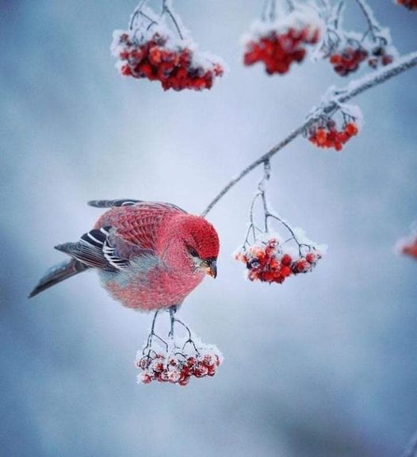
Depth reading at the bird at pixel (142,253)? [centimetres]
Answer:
73.1 cm
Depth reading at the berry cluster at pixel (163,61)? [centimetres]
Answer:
57.6 cm
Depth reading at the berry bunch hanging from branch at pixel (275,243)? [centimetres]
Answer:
59.8 cm
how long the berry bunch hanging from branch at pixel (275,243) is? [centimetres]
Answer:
9.8 cm
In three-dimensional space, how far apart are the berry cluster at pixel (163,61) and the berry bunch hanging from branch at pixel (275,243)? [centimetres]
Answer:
17.7 cm
